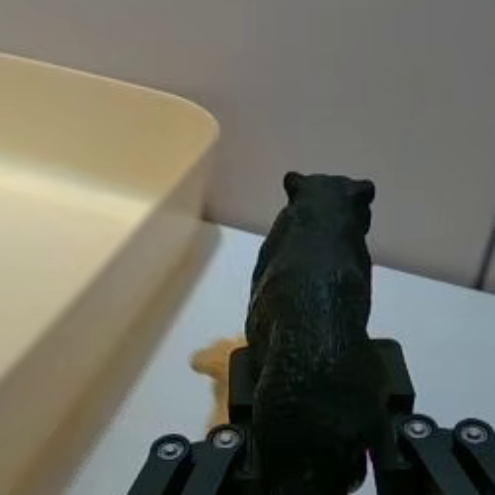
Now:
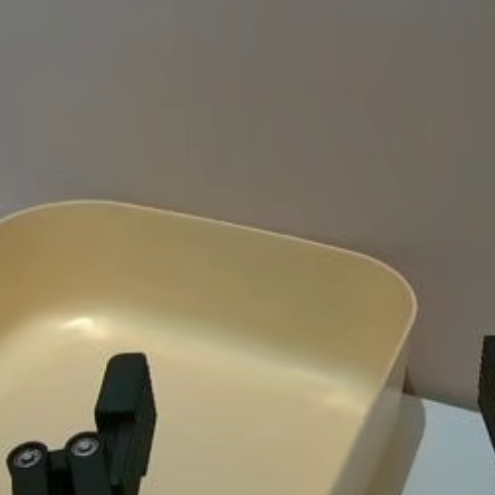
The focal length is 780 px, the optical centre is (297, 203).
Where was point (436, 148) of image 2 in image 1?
out of view
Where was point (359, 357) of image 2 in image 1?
[164, 184]
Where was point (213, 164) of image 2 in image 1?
[40, 7]
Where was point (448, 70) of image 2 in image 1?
out of view
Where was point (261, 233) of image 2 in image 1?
[81, 72]
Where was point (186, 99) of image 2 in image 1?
out of view
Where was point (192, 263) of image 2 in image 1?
[16, 100]
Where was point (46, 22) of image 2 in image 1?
out of view
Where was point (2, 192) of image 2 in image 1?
out of view
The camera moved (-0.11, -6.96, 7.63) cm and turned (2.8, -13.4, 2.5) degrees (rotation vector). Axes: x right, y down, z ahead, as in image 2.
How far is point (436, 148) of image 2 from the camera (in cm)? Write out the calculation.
Match in image 1: out of view, so can't triangulate
Depth ≈ 36.7 cm
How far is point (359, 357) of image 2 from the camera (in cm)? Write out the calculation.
Match in image 1: (164, 184)
Lens distortion: small
Without the rotation = (164, 184) rotated by (-2.8, 13.4, -2.5) degrees = (348, 224)
Disparity in y = 224 - 357 = -133 px
Pixels from centre = 224 - 203 = 21 px
Depth = (focal length · move down - pixels from centre · move ahead) / disparity = (780 · (-6.96) - 21 · 7.63) / (-133) = (-5428.8 - 160.23) / (-133) = -5589.03 / (-133) = 42.0 cm
